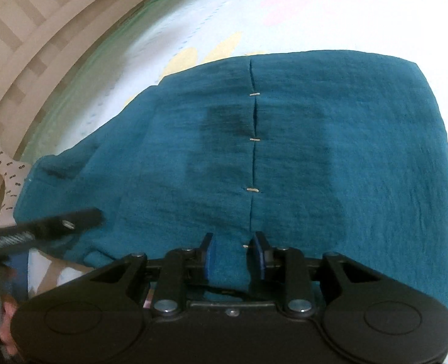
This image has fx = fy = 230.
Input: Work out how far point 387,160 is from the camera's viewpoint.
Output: 11.0 cm.
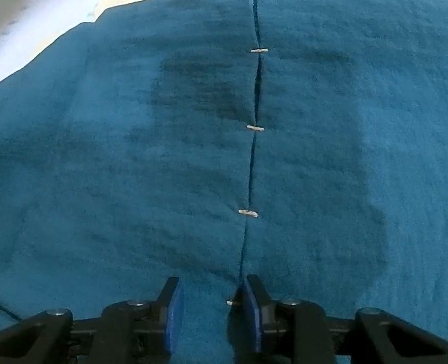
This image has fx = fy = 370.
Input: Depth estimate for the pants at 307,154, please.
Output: 13.9 cm.
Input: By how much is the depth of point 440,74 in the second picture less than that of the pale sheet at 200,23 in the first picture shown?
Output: 24.0 cm.
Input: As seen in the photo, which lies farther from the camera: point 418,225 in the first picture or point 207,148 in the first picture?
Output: Point 207,148 in the first picture.
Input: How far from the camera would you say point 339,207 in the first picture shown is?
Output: 11.2 cm.
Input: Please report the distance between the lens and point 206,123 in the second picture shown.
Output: 15.9 cm.
